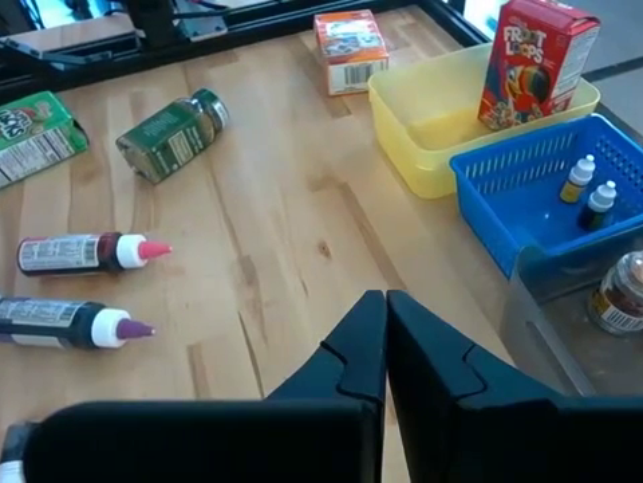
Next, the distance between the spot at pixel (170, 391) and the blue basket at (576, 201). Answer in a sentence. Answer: The direct distance between the spot at pixel (170, 391) and the blue basket at (576, 201) works out to 37.1 cm.
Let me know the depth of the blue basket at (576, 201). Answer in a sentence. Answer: The picture puts the blue basket at (576, 201) at a depth of 37.8 cm.
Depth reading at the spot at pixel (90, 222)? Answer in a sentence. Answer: The camera sees the spot at pixel (90, 222) at a depth of 43.0 cm.
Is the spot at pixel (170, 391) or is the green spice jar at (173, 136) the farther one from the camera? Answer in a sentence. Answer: From the camera's viewpoint, the farther of the spot at pixel (170, 391) and the green spice jar at (173, 136) is the green spice jar at (173, 136).
